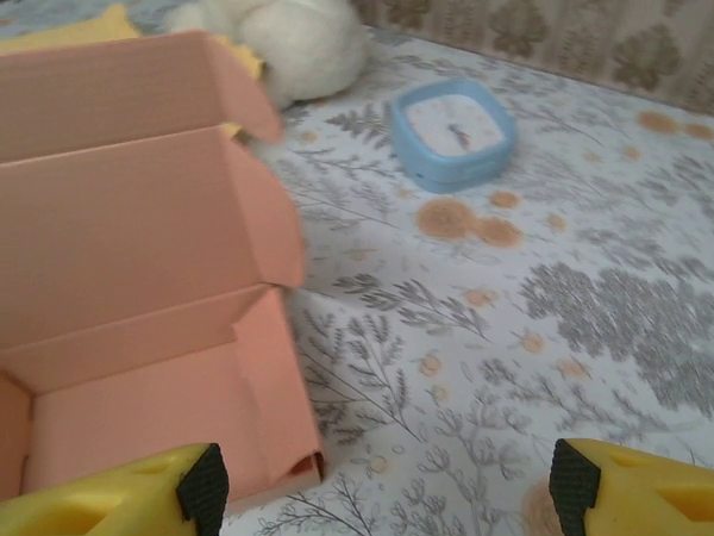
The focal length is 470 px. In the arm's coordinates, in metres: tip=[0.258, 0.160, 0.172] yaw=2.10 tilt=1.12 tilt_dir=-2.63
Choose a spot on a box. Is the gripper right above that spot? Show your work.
Box: pixel (132, 299)
Going straight down, the gripper lands: below the picture
Error right in the picture ≈ -0.123 m
Error up in the picture ≈ 0.111 m
Picture right, in the arm's axes = (cos(yaw), sin(yaw)) = (cos(2.10), sin(2.10)) = (-0.505, 0.863)
Picture up, in the arm's axes = (-sin(yaw), cos(yaw)) = (-0.863, -0.505)
Move = error right × picture right + error up × picture up = -0.123 × (-0.505, 0.863) + 0.111 × (-0.863, -0.505) = (-0.034, -0.162) m
New position = tip + move = (0.258, 0.160) + (-0.034, -0.162) = (0.224, -0.002) m
Distance to move = √((-0.034)² + (-0.162)²) = 0.166 m
Lined up (within 0.02 m)? 0.166 ≥ 0.02, so no
